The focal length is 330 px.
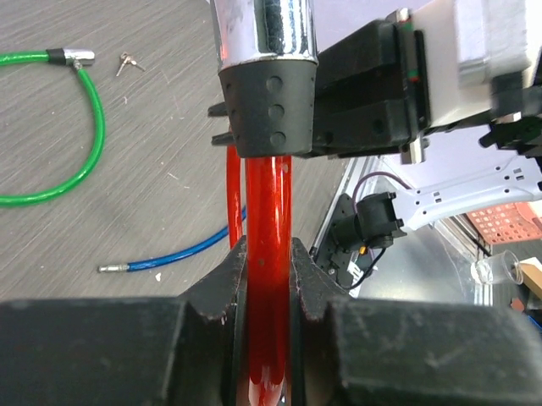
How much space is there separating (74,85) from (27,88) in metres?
0.058

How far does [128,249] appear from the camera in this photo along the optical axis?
432mm

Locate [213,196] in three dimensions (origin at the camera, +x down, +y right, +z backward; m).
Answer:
(-0.012, -0.092, -0.534)

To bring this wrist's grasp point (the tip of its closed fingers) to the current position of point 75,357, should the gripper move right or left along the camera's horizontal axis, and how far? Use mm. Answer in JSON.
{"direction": "left", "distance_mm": 16}

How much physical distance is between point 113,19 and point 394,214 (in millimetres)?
558

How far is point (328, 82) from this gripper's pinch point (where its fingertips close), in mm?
100

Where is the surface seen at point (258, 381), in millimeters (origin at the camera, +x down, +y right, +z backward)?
(55, -4, -102)

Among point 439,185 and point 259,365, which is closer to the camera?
point 259,365

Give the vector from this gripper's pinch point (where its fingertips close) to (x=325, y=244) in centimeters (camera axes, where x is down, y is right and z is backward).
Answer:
(5.9, 10.4, -47.4)

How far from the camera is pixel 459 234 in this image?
0.952m

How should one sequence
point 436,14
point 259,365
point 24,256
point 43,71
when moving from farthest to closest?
point 43,71, point 24,256, point 436,14, point 259,365

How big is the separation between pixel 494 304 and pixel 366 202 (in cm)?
67.3

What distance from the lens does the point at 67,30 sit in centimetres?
48.9

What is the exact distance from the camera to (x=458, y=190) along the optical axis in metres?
0.485

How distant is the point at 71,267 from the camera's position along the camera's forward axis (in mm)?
389

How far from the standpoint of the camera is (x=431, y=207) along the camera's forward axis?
1.645 ft

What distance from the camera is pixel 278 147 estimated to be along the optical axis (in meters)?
0.082

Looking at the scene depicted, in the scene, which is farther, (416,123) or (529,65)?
(416,123)

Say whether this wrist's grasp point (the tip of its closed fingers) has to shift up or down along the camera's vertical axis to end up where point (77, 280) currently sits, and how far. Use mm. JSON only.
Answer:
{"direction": "down", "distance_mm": 73}

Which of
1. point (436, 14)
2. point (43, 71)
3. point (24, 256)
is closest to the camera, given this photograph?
point (436, 14)

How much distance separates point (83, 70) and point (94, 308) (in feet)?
1.763

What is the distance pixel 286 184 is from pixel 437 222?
93.4cm

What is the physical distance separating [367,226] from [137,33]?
50.8 cm

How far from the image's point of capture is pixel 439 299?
2.572ft

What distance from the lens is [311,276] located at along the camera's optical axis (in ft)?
0.316

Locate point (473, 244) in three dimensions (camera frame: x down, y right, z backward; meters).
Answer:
(0.121, 0.604, -0.982)
